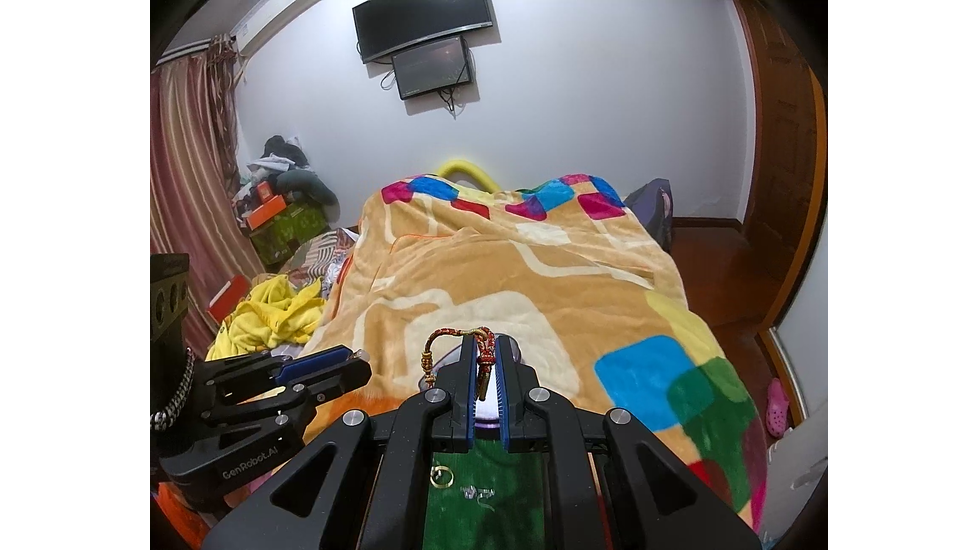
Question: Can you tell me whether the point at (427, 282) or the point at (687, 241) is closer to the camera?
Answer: point at (427, 282)

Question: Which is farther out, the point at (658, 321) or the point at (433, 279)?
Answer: point at (433, 279)

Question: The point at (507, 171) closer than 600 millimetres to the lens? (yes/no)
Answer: no

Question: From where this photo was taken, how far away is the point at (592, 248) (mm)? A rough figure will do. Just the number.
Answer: 521

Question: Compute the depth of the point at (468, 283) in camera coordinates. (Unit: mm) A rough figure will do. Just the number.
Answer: 350

